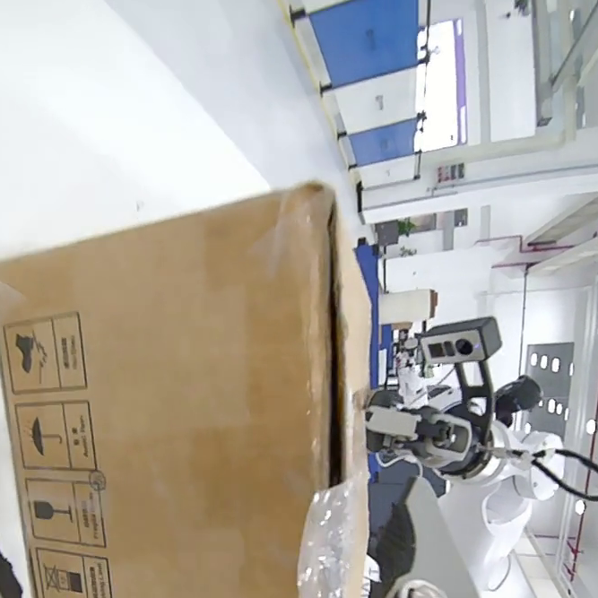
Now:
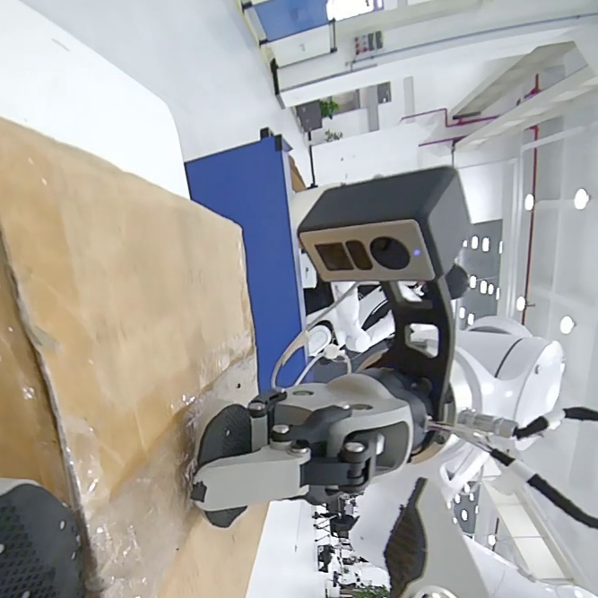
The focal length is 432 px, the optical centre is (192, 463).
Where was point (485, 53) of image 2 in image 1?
[564, 188]
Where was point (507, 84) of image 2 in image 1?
[585, 217]
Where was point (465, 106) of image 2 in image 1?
[541, 234]
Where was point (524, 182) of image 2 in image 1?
out of view
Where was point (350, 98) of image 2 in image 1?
[427, 220]
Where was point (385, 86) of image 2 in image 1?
[463, 212]
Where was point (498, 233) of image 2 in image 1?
[569, 355]
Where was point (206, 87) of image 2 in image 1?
hidden
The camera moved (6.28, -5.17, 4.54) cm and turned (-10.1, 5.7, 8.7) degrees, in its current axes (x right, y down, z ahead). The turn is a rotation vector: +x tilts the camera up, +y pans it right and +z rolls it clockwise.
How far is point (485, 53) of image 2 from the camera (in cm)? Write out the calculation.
In image 1: (564, 188)
Lens distortion: too large to triangulate
Estimated depth ≈ 422.9 cm
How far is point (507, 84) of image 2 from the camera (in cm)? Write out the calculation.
In image 1: (585, 217)
Lens distortion: too large to triangulate
Estimated depth ≈ 531.6 cm
